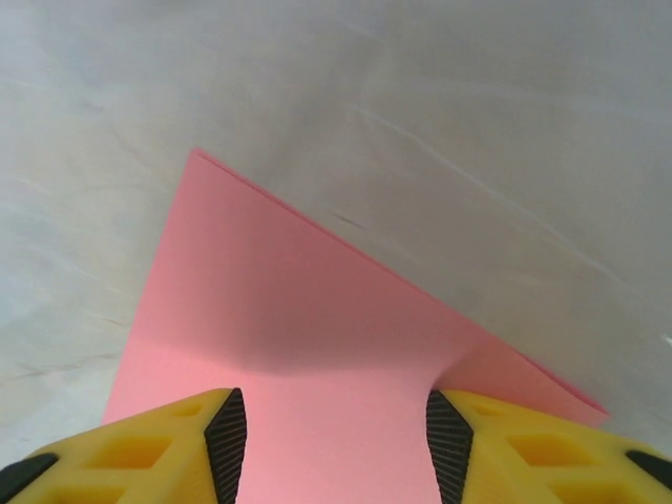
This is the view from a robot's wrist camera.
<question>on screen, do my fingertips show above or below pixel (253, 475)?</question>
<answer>Above.</answer>
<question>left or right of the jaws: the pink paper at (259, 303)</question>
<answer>Left.</answer>
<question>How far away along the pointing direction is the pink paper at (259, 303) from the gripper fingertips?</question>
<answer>Roughly 1.2 centimeters.</answer>
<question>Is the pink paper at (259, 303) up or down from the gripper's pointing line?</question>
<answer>Up.</answer>
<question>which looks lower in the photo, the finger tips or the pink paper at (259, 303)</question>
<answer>The finger tips.</answer>
